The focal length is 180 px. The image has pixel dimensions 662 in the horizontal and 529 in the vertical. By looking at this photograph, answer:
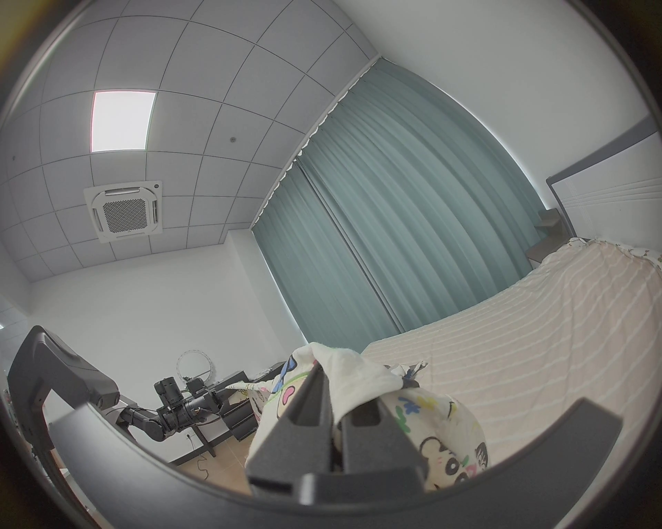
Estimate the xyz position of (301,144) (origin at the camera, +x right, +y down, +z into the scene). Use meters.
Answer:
(-0.396, -1.604, 2.097)

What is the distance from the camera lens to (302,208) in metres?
2.305

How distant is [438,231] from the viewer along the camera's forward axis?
139.6 cm

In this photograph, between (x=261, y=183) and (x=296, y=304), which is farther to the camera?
(x=296, y=304)

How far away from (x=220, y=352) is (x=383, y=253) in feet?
8.373

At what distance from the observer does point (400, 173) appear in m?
1.487

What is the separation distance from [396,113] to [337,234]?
143.8 centimetres

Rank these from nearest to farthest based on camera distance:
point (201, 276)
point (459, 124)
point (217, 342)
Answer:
point (459, 124)
point (217, 342)
point (201, 276)

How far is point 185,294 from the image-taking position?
222.3cm

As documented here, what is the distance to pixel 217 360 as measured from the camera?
6.795 feet

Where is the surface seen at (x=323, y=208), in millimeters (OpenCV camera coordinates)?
(-82, -673, 2096)

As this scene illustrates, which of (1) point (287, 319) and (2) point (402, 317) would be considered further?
(1) point (287, 319)

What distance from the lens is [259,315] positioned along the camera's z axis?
263.9 cm

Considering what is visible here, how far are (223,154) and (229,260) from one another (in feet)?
6.243

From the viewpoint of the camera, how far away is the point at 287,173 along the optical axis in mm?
2381

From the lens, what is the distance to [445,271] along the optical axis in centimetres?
141.2

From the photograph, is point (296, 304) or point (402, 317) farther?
point (296, 304)

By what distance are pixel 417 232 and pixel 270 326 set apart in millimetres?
2337

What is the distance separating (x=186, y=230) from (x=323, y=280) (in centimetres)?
223.9

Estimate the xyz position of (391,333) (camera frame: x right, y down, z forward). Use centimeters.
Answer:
(66.9, 75.3, 182.4)

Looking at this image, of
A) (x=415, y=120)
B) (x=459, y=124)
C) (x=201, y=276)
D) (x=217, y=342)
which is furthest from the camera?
(x=201, y=276)

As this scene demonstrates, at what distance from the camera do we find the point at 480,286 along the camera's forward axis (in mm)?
1243

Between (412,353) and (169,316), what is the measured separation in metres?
2.950
